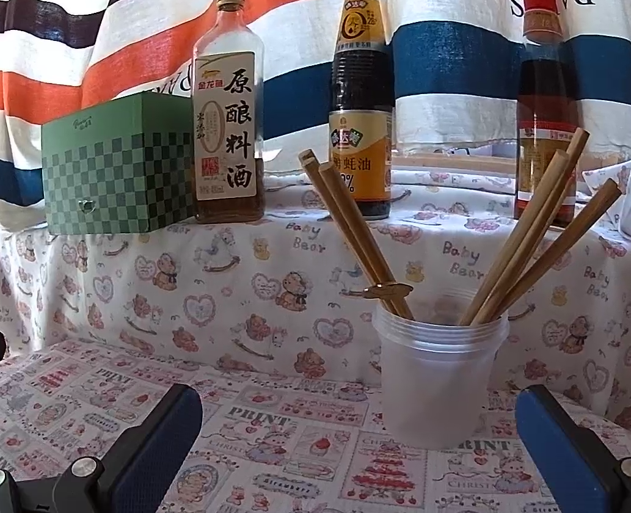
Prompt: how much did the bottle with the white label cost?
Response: can't tell from the photo

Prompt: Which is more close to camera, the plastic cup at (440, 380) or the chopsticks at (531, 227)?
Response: chopsticks

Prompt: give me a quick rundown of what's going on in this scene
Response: a gripper's two dark blue-padded fingers reach in over a surface covered in printed cloth, facing a translucent plastic tub with wooden sticks in it. behind it, a checkered box and three bottles stand on a raised ledge draped in teddy bear fabric. a striped curtain hangs at the back.

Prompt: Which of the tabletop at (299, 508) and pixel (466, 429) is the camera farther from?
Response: pixel (466, 429)

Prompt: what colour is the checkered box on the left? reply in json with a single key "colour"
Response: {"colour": "green"}

